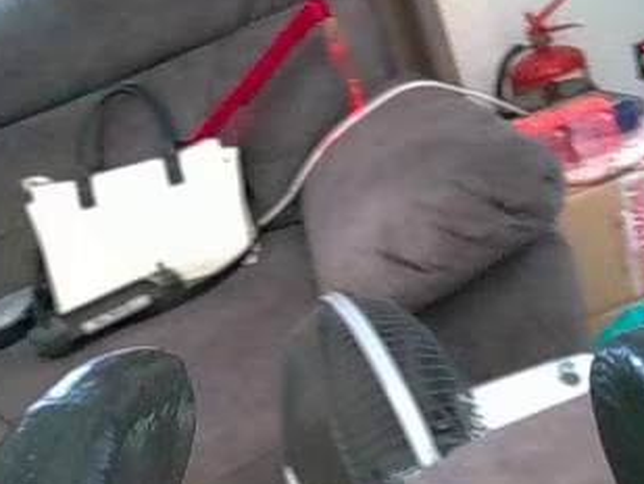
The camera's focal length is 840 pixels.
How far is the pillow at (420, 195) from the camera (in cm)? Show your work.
True size ~ 25.6 cm
Edge pixels: (314, 259), (521, 135)
Apparent size = sqrt((521 - 314)**2 + (259 - 135)**2) = 241 px
Distance = focal length * true size / apparent size = 840 * 25.6 / 241 = 89.2 cm
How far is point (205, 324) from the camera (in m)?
1.001
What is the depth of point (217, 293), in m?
1.070
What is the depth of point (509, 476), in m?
0.403
